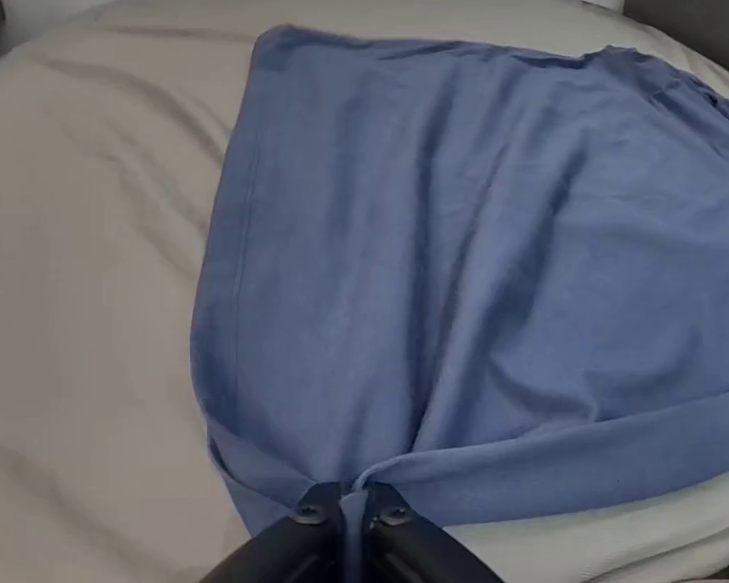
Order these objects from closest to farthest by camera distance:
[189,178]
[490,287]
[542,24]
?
[490,287], [189,178], [542,24]

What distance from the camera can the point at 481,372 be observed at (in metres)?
0.156

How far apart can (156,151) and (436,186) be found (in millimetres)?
194

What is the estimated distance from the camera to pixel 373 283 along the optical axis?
18.0 centimetres

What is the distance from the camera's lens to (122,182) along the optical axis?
0.234m

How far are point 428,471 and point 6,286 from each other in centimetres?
24.2

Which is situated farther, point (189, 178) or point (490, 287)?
point (189, 178)

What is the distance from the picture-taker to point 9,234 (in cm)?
20.6

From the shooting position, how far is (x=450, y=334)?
6.53 inches

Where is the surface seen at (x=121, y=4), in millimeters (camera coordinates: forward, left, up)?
(871, 699, 854)

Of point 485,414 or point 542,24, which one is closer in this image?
point 485,414

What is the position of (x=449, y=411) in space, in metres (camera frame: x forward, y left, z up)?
(0.144, -0.032, -0.044)

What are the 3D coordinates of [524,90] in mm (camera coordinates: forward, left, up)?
(331, -147, 185)

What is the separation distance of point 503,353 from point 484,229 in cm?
6.9

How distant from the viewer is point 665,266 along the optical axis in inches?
7.69

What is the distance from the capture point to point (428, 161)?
0.807 feet

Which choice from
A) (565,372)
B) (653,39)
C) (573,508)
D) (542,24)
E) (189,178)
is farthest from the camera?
(653,39)

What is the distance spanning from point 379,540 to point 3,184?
0.377 meters

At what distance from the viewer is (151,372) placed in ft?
0.497

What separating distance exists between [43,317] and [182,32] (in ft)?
1.794

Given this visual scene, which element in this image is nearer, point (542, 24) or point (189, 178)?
point (189, 178)

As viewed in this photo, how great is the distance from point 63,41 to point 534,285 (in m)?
1.038

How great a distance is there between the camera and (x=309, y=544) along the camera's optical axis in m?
0.076
